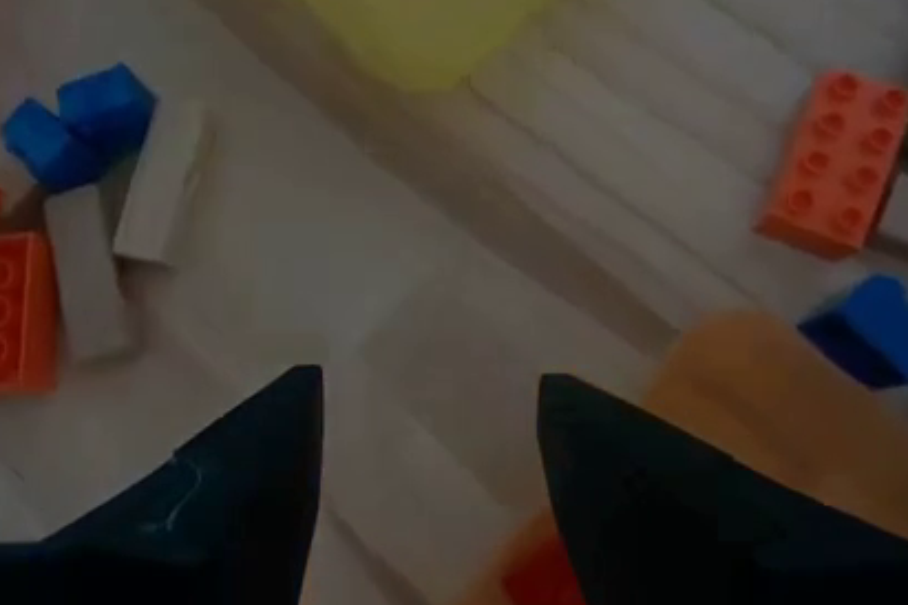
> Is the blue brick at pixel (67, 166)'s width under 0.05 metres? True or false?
true
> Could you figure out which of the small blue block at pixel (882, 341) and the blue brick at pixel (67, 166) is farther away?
the blue brick
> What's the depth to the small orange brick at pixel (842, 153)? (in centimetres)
25.9 centimetres
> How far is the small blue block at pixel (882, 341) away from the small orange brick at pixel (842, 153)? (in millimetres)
71 millimetres
